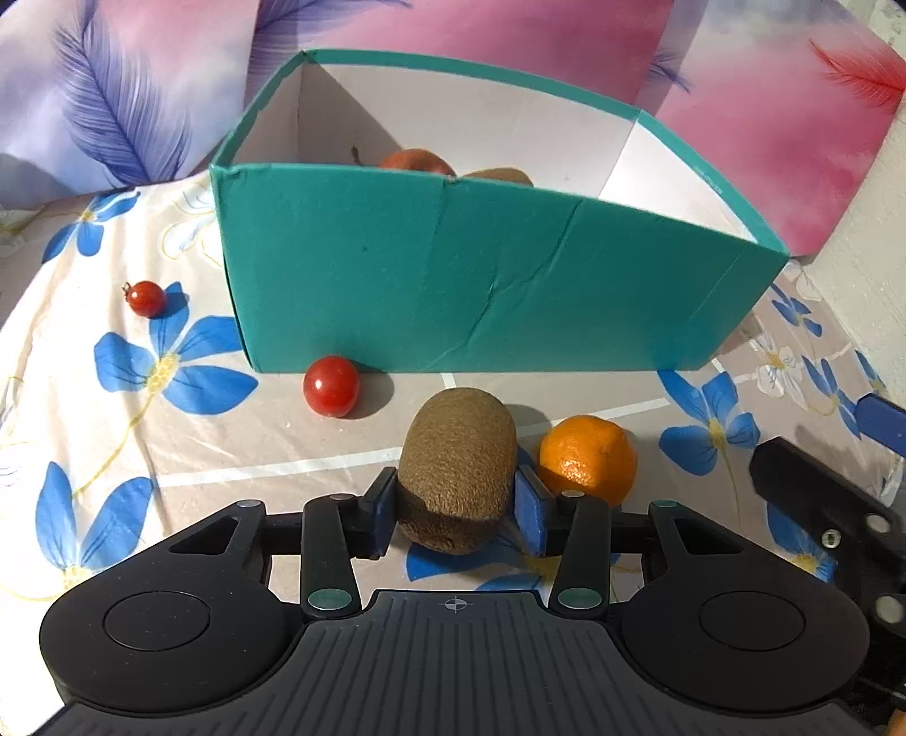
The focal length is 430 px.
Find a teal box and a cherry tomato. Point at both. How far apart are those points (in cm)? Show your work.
Teal box: at (630, 259), depth ≈ 16.3 cm
Cherry tomato: at (332, 379), depth ≈ 17.4 cm
Offset in the image plane ≈ 13.6 cm
Depth offset = 17.4 - 16.3 = 1.1 cm
Total distance = √(offset in the image plane² + depth offset²) = √(13.6² + 1.1²) = 13.6 cm
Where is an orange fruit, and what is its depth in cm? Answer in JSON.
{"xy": [586, 453], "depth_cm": 16.5}
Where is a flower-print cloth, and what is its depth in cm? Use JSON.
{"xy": [136, 425], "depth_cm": 15.9}
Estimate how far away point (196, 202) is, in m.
0.258
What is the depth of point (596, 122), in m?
0.299
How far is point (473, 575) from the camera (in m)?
0.159
